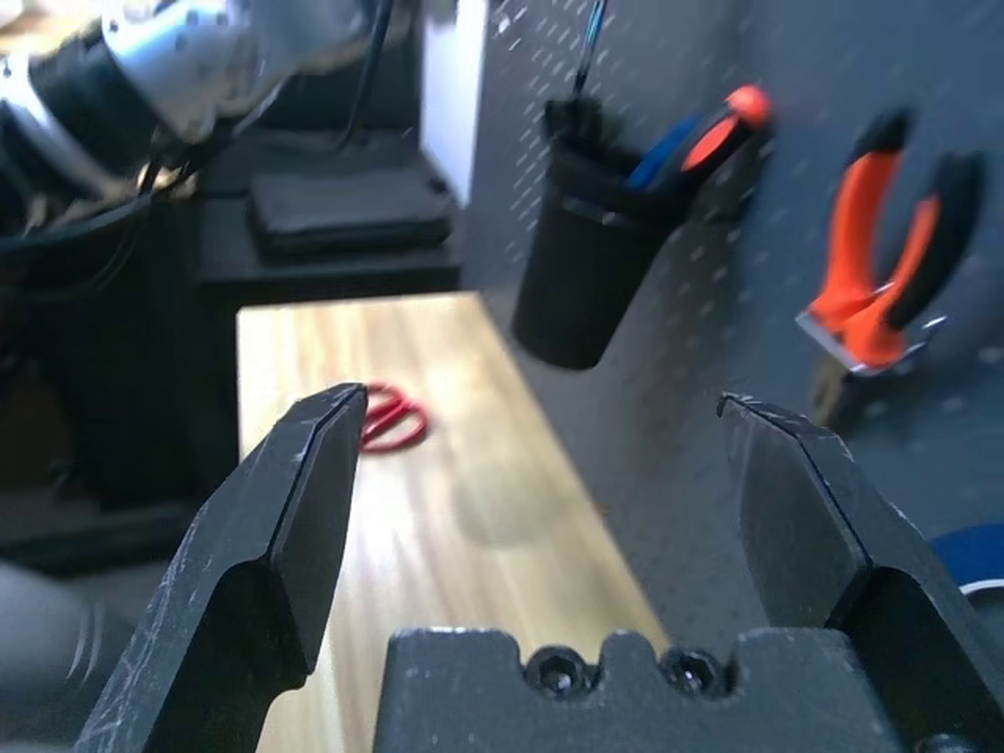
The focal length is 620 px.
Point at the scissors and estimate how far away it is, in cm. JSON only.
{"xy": [385, 414], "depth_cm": 61.1}
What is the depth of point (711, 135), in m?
0.31
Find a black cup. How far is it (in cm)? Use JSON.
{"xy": [601, 228], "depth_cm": 31.2}
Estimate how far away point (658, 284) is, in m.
0.43
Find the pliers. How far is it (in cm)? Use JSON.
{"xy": [858, 317], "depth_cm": 24.2}
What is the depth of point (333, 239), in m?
1.06
